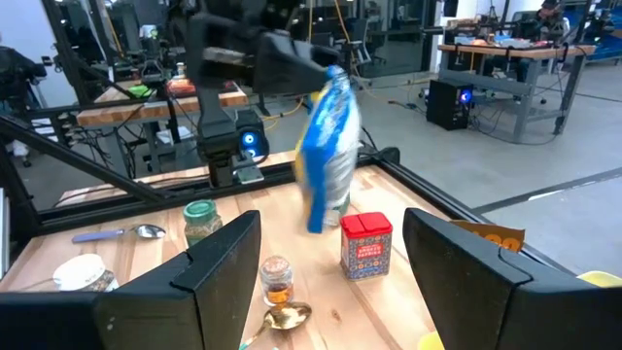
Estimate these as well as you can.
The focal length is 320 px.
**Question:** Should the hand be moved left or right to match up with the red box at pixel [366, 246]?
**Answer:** right

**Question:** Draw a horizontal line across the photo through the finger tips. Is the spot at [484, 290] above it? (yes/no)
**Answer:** no

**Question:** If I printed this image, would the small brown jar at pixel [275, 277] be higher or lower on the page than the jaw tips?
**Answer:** lower

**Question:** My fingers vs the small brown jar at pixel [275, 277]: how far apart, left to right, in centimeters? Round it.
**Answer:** left: 5

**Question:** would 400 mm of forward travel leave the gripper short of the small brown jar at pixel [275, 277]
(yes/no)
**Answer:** no

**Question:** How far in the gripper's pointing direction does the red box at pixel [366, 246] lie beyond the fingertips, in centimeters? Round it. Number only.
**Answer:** 27

